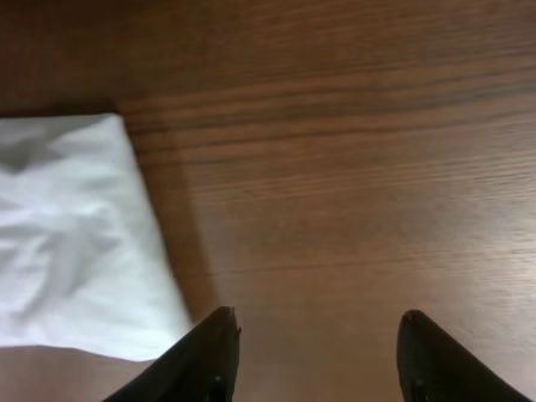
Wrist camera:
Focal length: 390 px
1. Am I to the right of the white cloth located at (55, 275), meaning I should slide left? Answer yes or no.
Yes
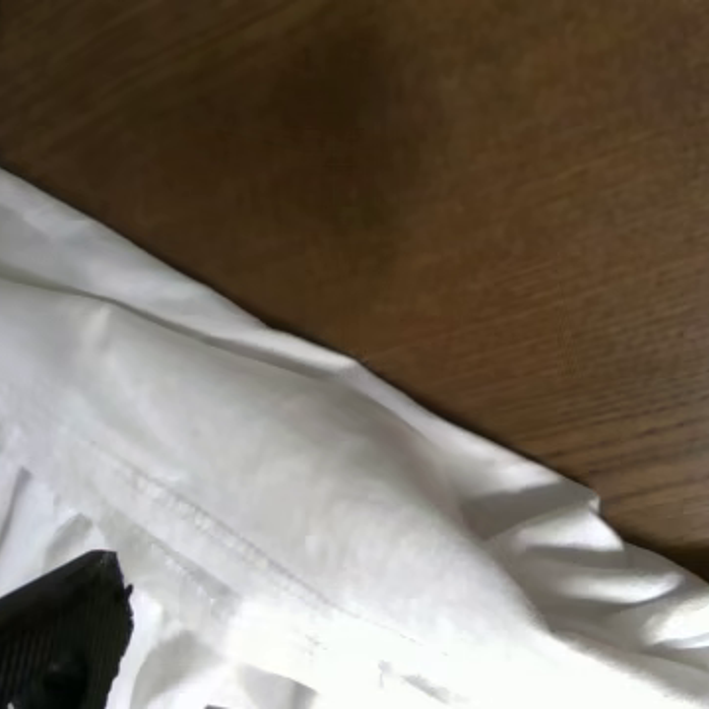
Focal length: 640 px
2. Am I to the right of the white cloth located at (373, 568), meaning I should slide left? Answer yes or no.
Yes
